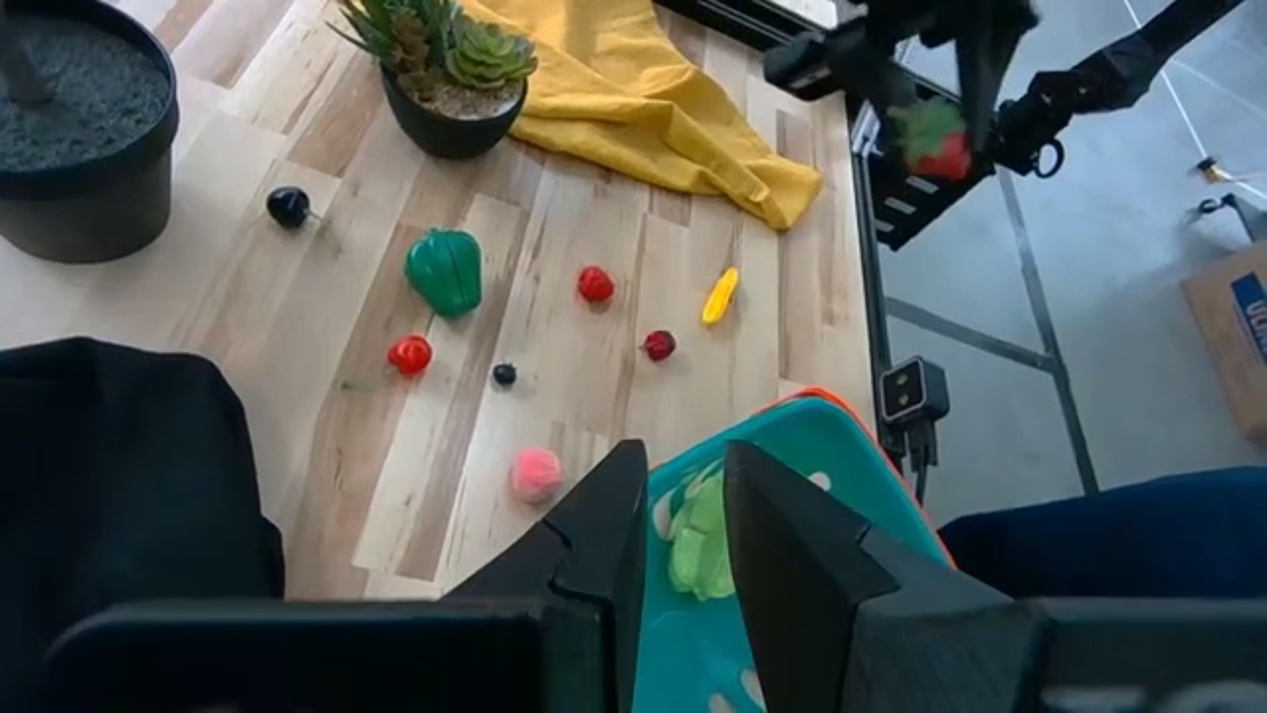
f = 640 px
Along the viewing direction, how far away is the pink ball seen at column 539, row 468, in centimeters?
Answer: About 38.1cm
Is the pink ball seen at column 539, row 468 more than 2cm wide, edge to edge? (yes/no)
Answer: Yes
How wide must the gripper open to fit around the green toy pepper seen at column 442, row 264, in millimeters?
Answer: About 45mm
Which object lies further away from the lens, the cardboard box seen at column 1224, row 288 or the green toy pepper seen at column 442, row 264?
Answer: The cardboard box
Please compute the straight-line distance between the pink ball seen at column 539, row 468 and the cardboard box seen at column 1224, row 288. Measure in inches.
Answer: About 135.6in
